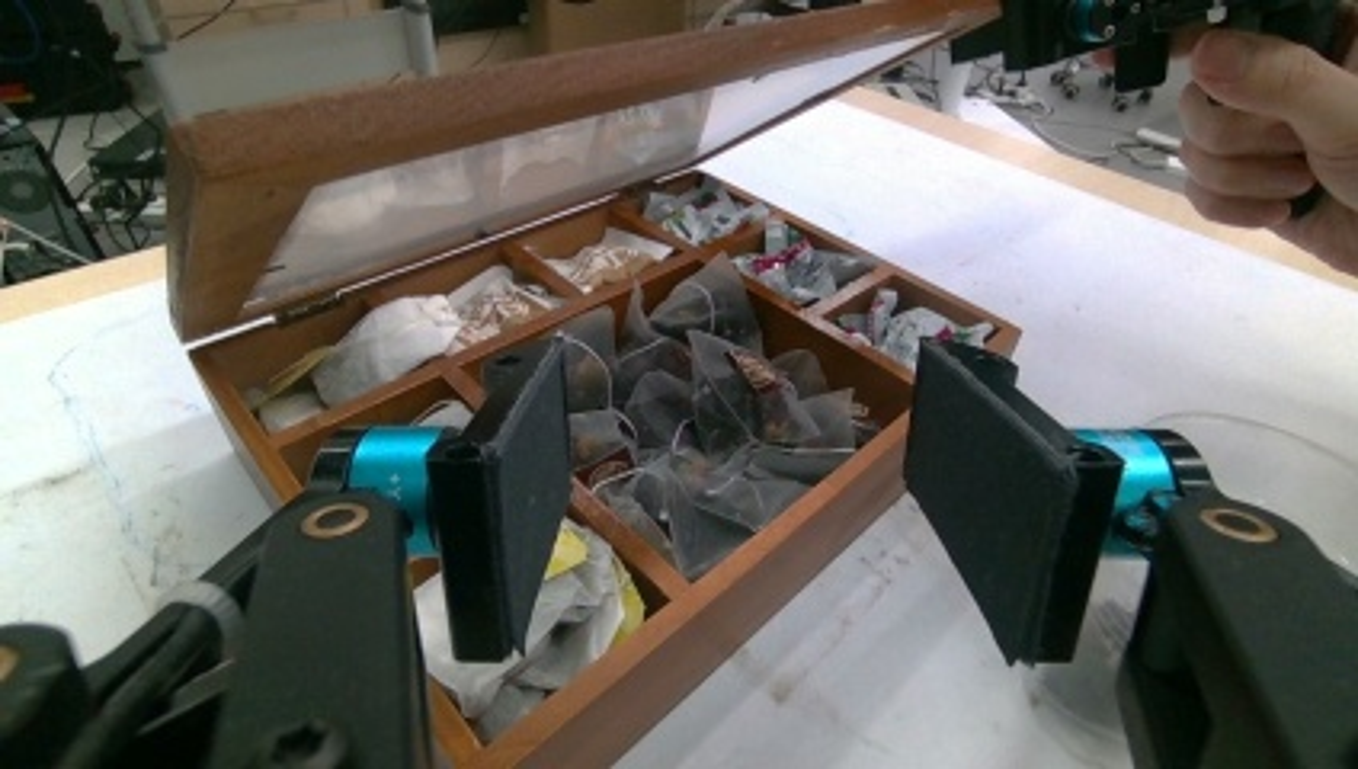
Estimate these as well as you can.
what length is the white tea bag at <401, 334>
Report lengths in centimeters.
5.5cm
